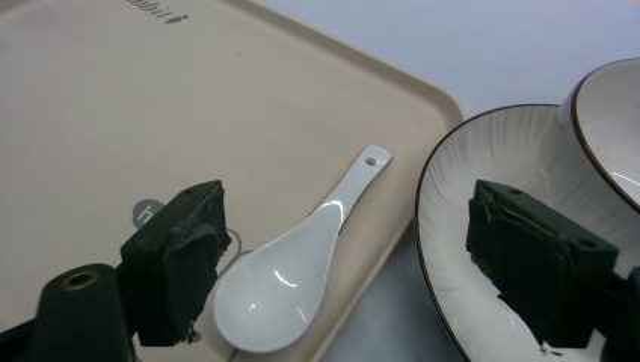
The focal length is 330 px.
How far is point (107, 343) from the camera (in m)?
0.050
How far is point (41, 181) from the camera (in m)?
0.195
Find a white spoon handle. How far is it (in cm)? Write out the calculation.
Pixel: (372, 162)
Opposite edges: (344, 176), (363, 190)
Span in the image = √((363 − 344)² + (190 − 176)²) = 24 px
Physical span ≈ 1.4 cm
Depth = focal length × physical span / span in the image = 330 × 1.4 / 24 = 19.2 cm
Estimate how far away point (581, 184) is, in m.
0.125
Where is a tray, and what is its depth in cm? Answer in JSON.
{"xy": [159, 101], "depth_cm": 23.1}
